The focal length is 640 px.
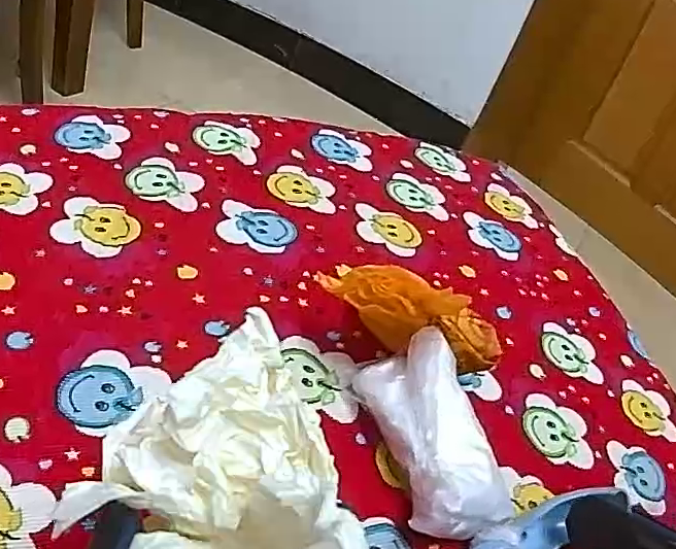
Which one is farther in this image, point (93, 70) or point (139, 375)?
point (93, 70)

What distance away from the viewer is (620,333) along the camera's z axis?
1.099ft

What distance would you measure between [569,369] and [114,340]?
0.207m

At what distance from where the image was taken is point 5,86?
1.361m

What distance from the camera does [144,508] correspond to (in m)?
0.096

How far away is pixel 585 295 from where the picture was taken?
13.77 inches

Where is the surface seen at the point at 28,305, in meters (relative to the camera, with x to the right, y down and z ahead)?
(-0.111, 0.009, 0.209)

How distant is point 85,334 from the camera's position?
208 millimetres

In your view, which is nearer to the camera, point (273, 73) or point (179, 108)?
point (179, 108)

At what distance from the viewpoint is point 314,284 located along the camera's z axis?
0.269 metres

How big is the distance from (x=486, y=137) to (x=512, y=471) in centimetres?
153.7

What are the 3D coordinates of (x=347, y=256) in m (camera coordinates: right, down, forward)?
(0.005, -0.008, 0.294)

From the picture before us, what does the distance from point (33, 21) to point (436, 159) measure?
3.465 feet

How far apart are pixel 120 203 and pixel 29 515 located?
153 millimetres

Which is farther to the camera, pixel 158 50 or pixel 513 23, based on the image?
pixel 158 50

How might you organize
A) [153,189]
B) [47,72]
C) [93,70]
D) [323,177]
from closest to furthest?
[153,189] < [323,177] < [47,72] < [93,70]

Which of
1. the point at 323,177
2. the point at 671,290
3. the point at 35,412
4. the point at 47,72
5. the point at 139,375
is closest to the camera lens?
the point at 35,412

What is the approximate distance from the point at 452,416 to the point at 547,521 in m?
0.053

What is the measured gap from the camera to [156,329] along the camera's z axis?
221mm

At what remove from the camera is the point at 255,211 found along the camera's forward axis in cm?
29.6

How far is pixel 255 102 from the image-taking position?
1650 millimetres

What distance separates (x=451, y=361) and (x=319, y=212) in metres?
0.124

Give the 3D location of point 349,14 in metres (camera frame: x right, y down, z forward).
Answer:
(0.054, -0.747, 1.721)
